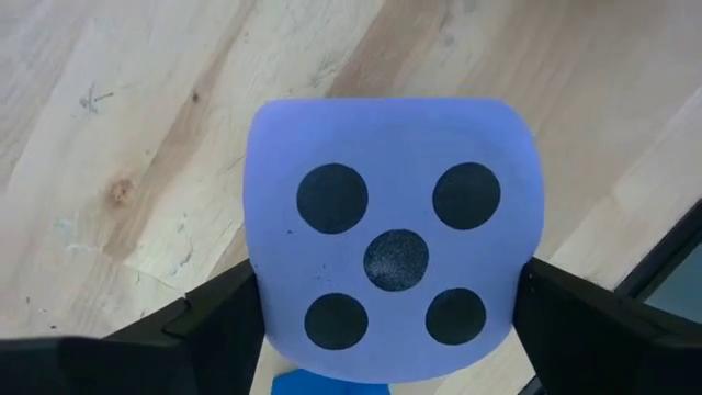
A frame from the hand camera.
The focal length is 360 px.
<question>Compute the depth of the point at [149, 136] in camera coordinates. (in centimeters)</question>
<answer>From where the picture was taken, the point at [149, 136] is about 15.7 cm away.</answer>
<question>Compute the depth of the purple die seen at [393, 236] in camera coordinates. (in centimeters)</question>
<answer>From where the picture was taken, the purple die seen at [393, 236] is about 9.0 cm away.</answer>
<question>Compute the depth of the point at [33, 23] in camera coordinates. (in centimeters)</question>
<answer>From where the picture was taken, the point at [33, 23] is about 14.3 cm away.</answer>
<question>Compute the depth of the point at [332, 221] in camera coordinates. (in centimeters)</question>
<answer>From where the picture was taken, the point at [332, 221] is about 8.8 cm away.</answer>
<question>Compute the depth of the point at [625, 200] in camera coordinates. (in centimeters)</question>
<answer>From where the picture was taken, the point at [625, 200] is about 17.1 cm away.</answer>
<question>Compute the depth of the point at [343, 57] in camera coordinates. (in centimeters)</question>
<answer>From where the picture was taken, the point at [343, 57] is about 15.0 cm away.</answer>
